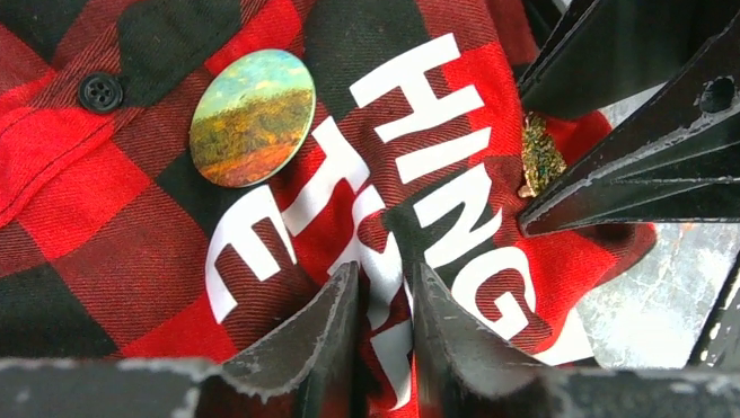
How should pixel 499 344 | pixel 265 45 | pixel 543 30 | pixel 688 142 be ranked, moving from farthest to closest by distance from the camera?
1. pixel 543 30
2. pixel 265 45
3. pixel 688 142
4. pixel 499 344

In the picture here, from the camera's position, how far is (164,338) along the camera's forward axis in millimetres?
149

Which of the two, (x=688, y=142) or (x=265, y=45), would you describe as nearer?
(x=688, y=142)

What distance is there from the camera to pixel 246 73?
0.493 feet

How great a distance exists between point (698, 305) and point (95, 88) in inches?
11.85

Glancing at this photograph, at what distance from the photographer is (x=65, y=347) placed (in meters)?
0.144

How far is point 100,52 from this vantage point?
0.505 feet

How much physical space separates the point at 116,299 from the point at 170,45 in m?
0.080

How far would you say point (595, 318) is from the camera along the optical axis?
23.4 cm

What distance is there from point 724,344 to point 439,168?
229mm

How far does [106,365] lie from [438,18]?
14.0 cm

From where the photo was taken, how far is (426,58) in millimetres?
149

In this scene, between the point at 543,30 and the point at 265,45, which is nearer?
the point at 265,45

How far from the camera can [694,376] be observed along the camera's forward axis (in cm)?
3.2

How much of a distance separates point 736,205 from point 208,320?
0.171m

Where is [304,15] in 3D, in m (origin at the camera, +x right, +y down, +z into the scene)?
(-0.021, -0.063, 0.160)

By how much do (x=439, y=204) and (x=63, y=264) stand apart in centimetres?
11.2

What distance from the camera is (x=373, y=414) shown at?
0.478ft

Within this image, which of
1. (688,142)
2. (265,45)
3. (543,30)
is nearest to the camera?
(688,142)

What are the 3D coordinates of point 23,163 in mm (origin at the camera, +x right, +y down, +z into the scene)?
(-100, -13, 144)

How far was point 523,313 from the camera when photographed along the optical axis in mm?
156

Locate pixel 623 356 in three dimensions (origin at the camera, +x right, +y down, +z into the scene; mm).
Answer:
(127, 74, 237)

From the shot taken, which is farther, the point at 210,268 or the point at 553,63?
the point at 553,63
